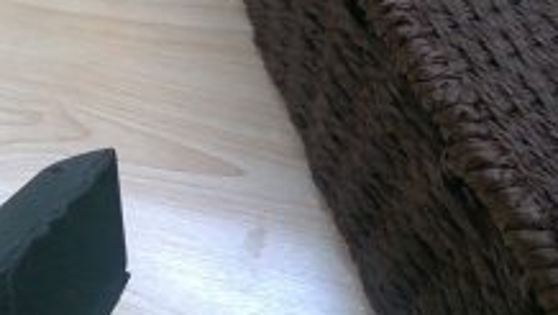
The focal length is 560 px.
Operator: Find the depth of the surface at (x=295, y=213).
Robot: 22.6 cm or so.
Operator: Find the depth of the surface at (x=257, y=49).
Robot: 26.6 cm or so.
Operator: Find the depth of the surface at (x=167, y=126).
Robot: 24.9 cm or so.
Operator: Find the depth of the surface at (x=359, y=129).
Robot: 15.4 cm or so.
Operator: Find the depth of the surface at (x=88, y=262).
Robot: 8.4 cm or so.
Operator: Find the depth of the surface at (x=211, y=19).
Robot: 27.7 cm or so.
